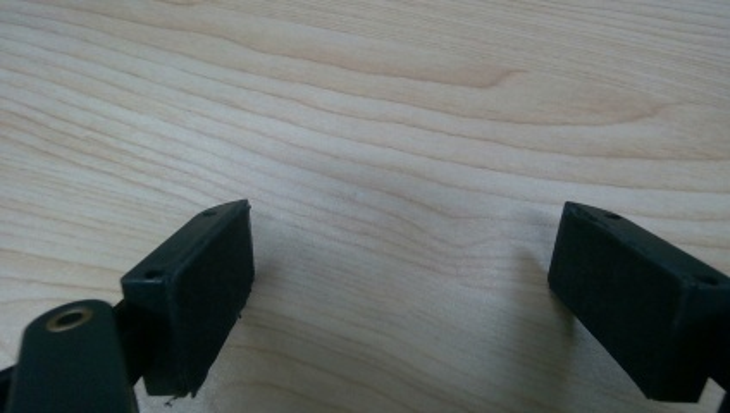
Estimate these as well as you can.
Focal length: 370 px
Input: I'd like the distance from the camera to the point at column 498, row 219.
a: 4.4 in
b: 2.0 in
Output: a
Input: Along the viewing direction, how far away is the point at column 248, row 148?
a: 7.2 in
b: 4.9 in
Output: b
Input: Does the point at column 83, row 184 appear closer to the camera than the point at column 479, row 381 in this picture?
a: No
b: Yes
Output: a
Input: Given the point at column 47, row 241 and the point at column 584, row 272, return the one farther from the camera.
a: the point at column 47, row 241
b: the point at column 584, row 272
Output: a
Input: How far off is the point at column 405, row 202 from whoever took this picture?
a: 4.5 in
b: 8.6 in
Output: a
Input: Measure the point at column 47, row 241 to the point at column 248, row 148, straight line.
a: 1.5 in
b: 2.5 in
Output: b
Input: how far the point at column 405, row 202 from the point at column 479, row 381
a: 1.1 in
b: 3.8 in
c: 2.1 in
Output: c
